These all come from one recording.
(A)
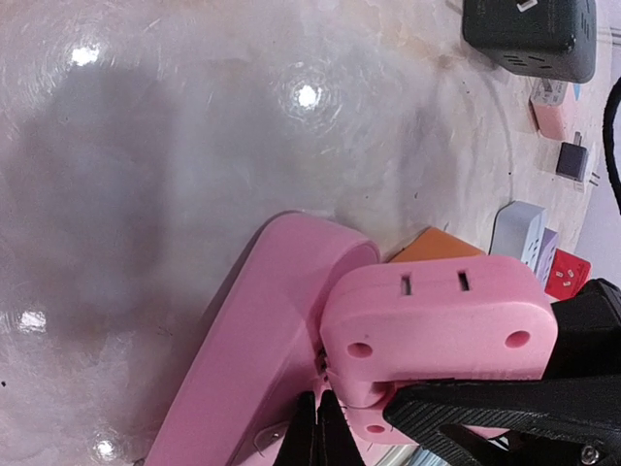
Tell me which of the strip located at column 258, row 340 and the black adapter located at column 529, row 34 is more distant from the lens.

black adapter

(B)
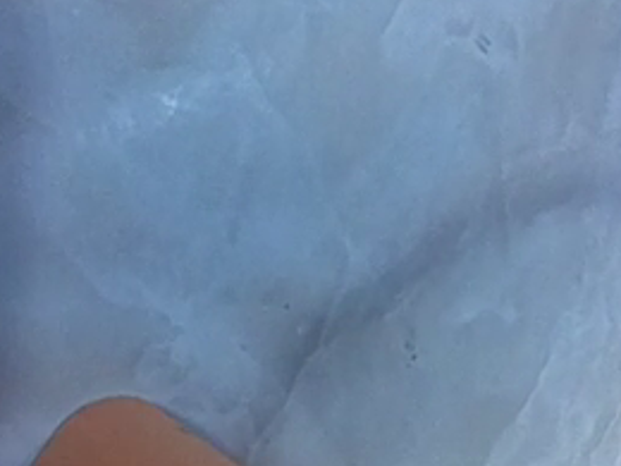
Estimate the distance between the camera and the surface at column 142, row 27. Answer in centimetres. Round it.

9

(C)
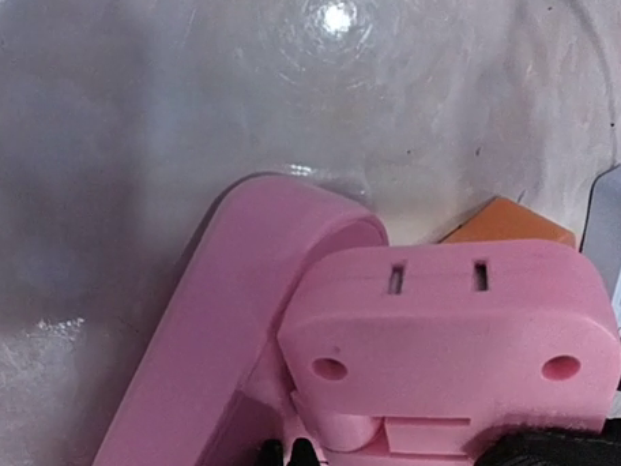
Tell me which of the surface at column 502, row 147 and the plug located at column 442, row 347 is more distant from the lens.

surface at column 502, row 147

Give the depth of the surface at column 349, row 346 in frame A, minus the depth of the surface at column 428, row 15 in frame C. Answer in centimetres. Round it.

-4

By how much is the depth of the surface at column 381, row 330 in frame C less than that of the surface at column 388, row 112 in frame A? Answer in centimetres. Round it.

5

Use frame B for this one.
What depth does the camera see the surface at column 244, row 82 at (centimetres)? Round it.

10

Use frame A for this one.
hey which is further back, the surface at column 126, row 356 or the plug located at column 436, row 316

surface at column 126, row 356

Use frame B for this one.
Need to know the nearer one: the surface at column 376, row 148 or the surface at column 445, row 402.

surface at column 376, row 148

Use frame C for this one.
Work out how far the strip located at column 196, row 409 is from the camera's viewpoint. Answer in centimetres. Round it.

9

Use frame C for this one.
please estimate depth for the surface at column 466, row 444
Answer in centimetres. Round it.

8

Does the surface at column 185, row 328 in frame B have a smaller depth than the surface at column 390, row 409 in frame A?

no

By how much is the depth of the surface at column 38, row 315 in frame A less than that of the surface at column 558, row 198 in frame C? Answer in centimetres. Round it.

12

